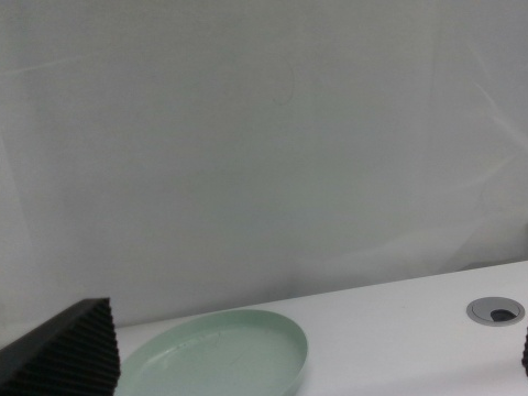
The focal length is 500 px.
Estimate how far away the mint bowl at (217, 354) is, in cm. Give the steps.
Real size ~ 18.1 cm
Edges: (133, 352), (307, 352)
Size in the image = 307 - 133 = 174 px
Depth = focal length * real size / size in the image = 500 * 18.1 / 174 = 52.0 cm
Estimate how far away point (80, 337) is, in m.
0.103
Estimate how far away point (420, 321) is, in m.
0.518
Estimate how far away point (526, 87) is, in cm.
60.7
